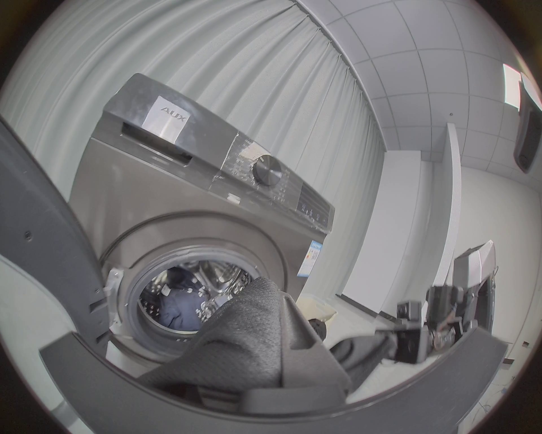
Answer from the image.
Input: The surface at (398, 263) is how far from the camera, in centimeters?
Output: ~173.9cm
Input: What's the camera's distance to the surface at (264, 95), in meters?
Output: ~0.772m
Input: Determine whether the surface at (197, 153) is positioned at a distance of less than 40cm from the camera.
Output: Yes
